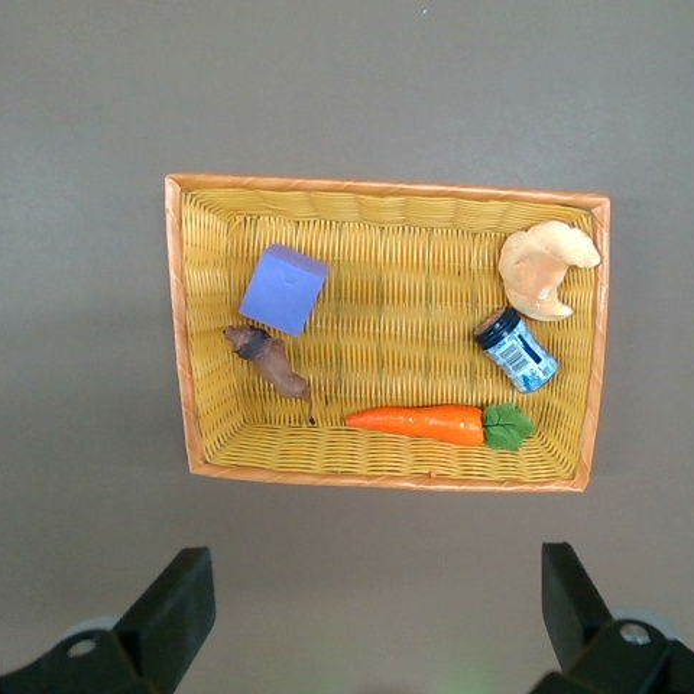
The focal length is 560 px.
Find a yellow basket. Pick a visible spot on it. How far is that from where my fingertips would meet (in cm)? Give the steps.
Where the fingertips would meet: at (380, 553), depth ≈ 16.4 cm
Yellow basket: at (408, 252), depth ≈ 55.6 cm
Ahead = object depth − fingertip depth = 55.6 − 16.4 = 39.2 cm
Right of the fingertips ≈ 0.2 cm
Down from the fingertips ≈ -15.6 cm
Distance = √(ahead² + right² + down²) = √(39.2² + 0.2² + (-15.6)²) = 42.2 cm
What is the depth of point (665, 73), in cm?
52.7
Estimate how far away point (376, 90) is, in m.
0.53
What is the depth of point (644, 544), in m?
0.63
